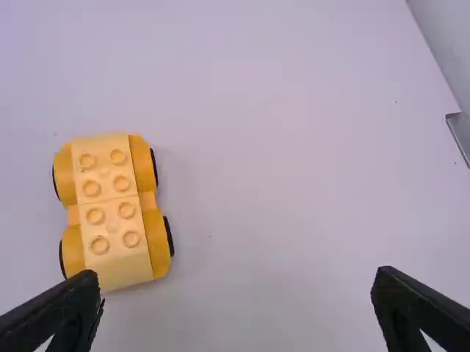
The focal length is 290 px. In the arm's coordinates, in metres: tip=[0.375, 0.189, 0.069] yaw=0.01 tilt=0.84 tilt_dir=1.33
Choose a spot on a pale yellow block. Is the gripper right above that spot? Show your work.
Pale yellow block: pixel (113, 231)
Spot straight below the gripper: (195, 285)
Error right in the image: about -0.051 m
Error up in the image: about 0.028 m
Image right, in the arm's axes = (cos(yaw), sin(yaw)) = (cos(0.01), sin(0.01)) = (1.000, 0.010)
Image up, in the arm's axes = (-sin(yaw), cos(yaw)) = (-0.010, 1.000)
Move = error right * image right + error up * image up = -0.051 * (1.000, 0.010) + 0.028 * (-0.010, 1.000) = (-0.051, 0.027) m
Target = tip + move = (0.375, 0.189) + (-0.051, 0.027) = (0.324, 0.216) m
Distance to move = sqrt((-0.051)^2 + 0.027^2) = 0.058 m
Lined up (within 0.02 m)? 0.058 >= 0.02, so no
